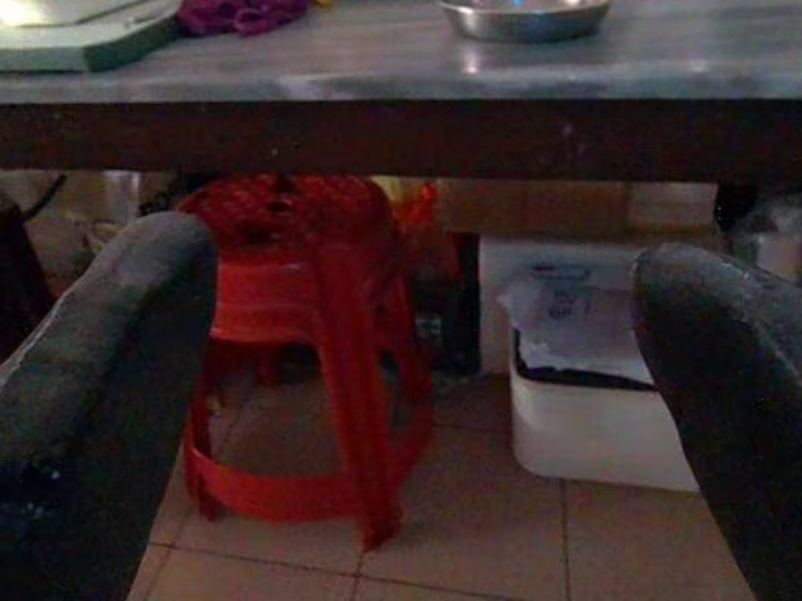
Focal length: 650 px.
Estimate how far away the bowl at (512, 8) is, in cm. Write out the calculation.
Actual size: about 12.9 cm
Edges: (443, 8), (607, 8)
Apparent size = 607 - 443 = 164 px
Distance = focal length * actual size / apparent size = 650 * 12.9 / 164 = 51.1 cm
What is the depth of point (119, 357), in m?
0.067
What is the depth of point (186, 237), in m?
0.090
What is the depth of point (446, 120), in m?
0.497
